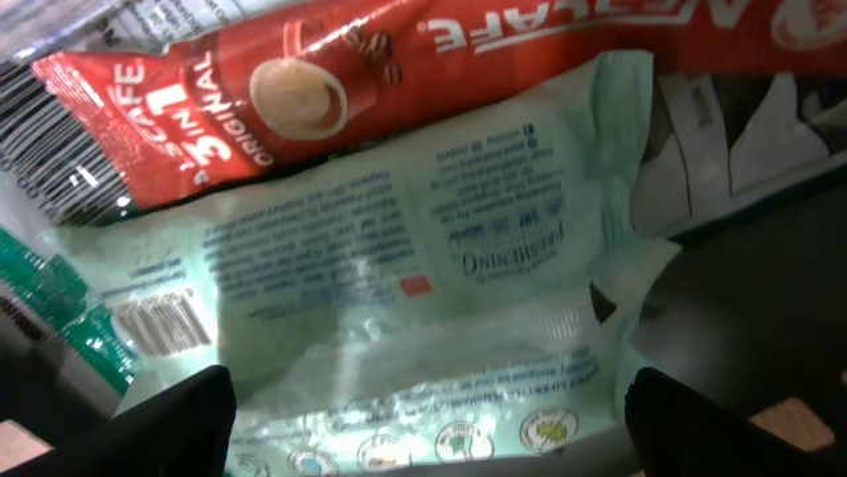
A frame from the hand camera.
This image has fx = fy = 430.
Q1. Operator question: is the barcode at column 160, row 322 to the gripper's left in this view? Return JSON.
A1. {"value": true}

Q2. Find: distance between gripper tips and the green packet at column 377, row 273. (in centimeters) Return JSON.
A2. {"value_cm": 3.1}

